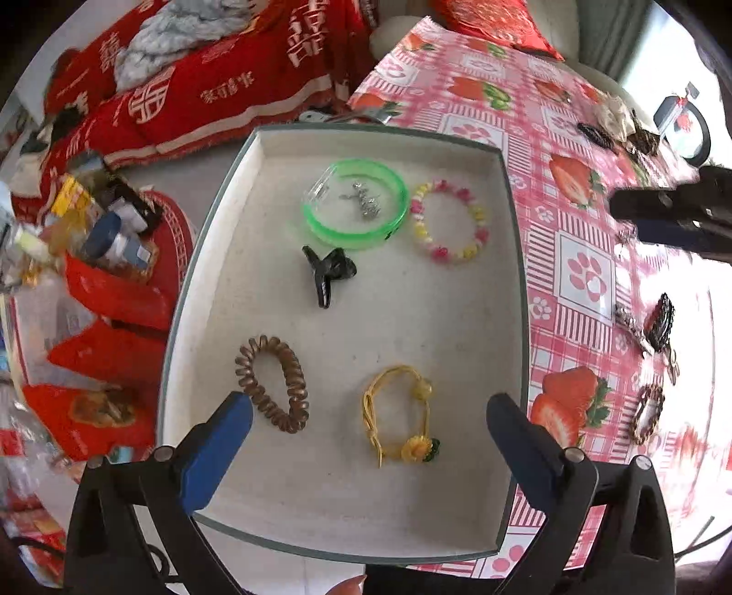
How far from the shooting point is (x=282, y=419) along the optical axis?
15.0 centimetres

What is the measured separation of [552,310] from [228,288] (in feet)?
0.786

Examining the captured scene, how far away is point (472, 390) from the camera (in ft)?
0.536

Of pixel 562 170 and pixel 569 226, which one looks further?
pixel 562 170

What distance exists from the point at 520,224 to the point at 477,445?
17.6 cm

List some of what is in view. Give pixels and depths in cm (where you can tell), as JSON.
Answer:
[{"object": "dark hair clip", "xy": [659, 320]}, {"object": "brown bracelet", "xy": [647, 414]}, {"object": "sunflower", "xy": [400, 419], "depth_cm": 15.9}, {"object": "brown spiral hair tie", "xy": [271, 382]}, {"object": "red strawberry tablecloth", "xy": [571, 274], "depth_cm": 19.0}, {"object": "white tray", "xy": [457, 526], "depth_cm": 13.5}]

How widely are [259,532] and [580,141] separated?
0.508 meters

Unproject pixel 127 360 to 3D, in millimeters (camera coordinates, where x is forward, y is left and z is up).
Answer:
(276, 328, -65)

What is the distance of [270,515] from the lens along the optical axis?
13.7cm

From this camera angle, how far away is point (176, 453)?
6.0cm

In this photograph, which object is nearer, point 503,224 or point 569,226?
point 503,224

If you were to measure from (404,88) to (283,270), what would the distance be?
0.284m

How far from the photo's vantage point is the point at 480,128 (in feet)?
0.788

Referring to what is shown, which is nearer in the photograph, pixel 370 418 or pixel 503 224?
pixel 370 418

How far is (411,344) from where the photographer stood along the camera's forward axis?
172 millimetres

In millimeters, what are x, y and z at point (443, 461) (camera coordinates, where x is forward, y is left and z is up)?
(151, -45, -90)

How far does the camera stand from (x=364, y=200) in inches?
7.84

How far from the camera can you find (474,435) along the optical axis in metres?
0.155
